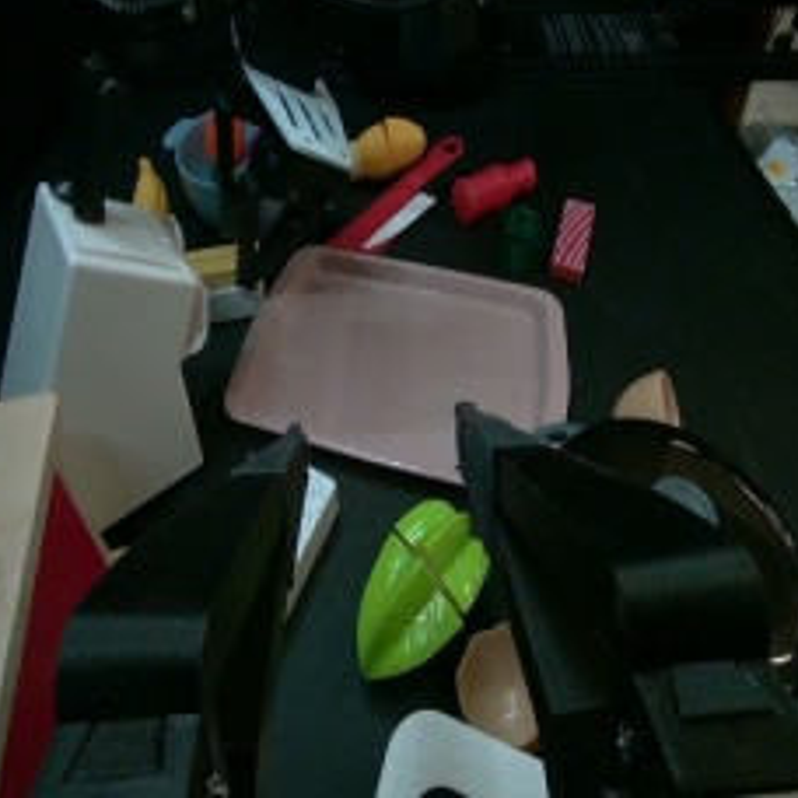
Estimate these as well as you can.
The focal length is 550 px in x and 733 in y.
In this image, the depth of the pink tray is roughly 43.6 cm.
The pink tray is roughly 15.6 cm across.
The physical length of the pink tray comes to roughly 25.0 cm.
